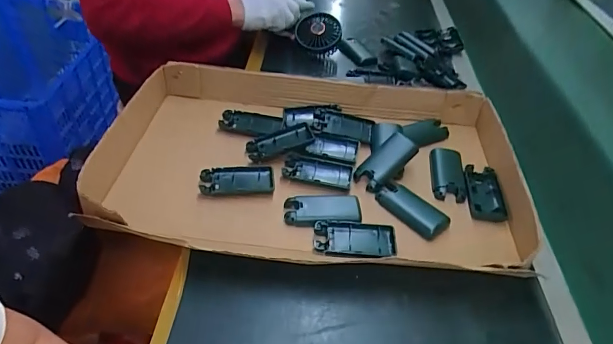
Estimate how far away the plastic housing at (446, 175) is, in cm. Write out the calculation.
Endpoints: (450, 149), (456, 202)
Real size ~ 7.4 cm
Size in the image = sqrt((456 - 450)**2 + (202 - 149)**2) = 53 px
Focal length ~ 410 px
Distance from the camera = focal length * real size / size in the image = 410 * 7.4 / 53 = 57.2 cm
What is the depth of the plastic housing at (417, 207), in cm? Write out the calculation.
Endpoints: (382, 187), (442, 232)
Real size ~ 9.5 cm
Size in the image = sqrt((442 - 382)**2 + (232 - 187)**2) = 75 px
Distance from the camera = focal length * real size / size in the image = 410 * 9.5 / 75 = 51.9 cm
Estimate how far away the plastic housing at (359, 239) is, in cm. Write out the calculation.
Endpoints: (313, 236), (395, 243)
Real size ~ 9.6 cm
Size in the image = sqrt((395 - 313)**2 + (243 - 236)**2) = 82 px
Distance from the camera = focal length * real size / size in the image = 410 * 9.6 / 82 = 48.0 cm
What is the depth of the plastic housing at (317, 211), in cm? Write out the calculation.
Endpoints: (283, 210), (360, 210)
Real size ~ 9.5 cm
Size in the image = 360 - 283 = 77 px
Distance from the camera = focal length * real size / size in the image = 410 * 9.5 / 77 = 50.6 cm
